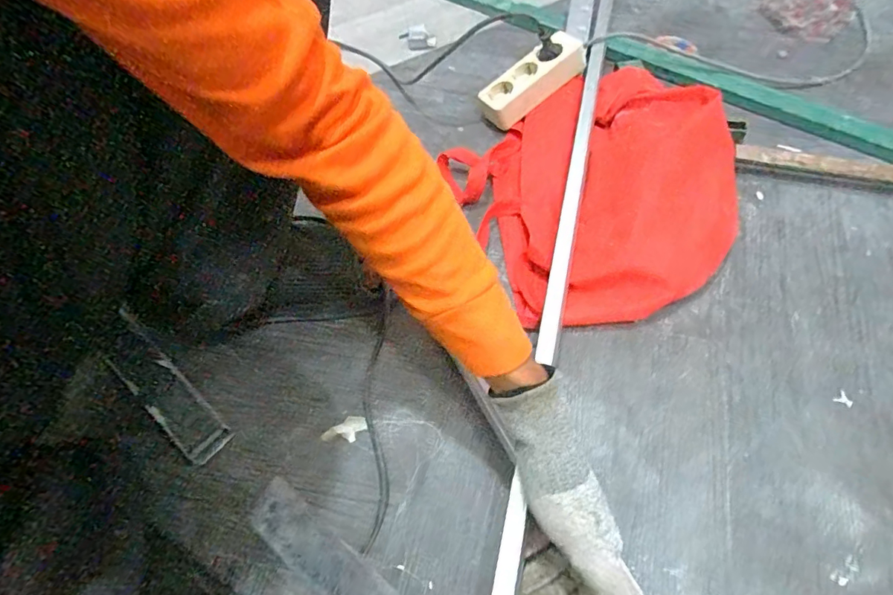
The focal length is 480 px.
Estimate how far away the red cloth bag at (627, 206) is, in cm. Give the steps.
Edge pixels: (478, 240), (725, 109)
Actual size ≈ 34.3 cm
Apparent size = √((725 − 478)² + (240 − 109)²) = 280 px
Depth = focal length × actual size ÷ apparent size = 480 × 34.3 ÷ 280 = 58.8 cm
